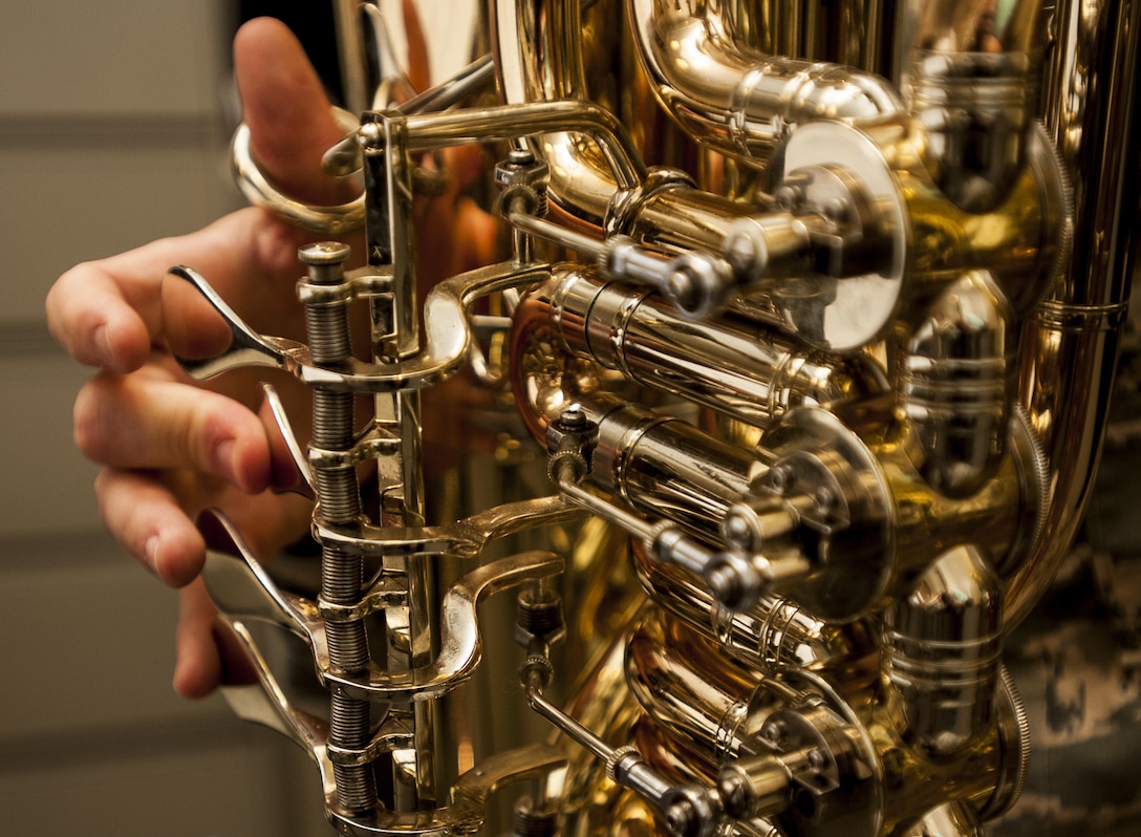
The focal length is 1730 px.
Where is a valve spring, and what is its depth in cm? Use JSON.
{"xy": [351, 738], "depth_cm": 39.0}
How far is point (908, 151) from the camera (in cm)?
29.7
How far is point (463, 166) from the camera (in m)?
0.420
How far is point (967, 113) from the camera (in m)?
0.295
